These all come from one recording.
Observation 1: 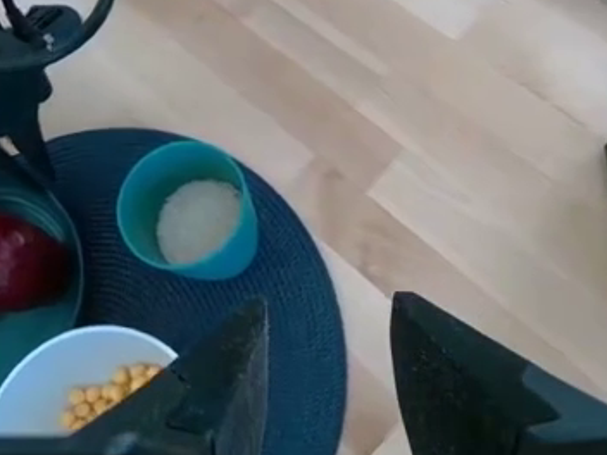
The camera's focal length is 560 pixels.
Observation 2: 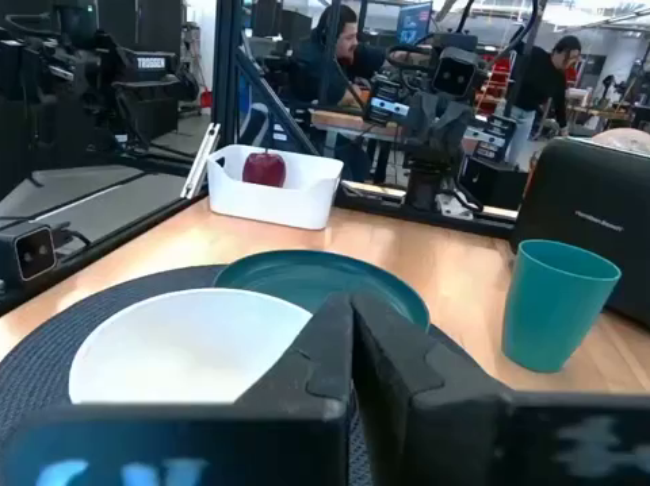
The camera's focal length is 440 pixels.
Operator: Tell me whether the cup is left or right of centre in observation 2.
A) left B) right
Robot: B
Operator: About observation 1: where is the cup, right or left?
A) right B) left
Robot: B
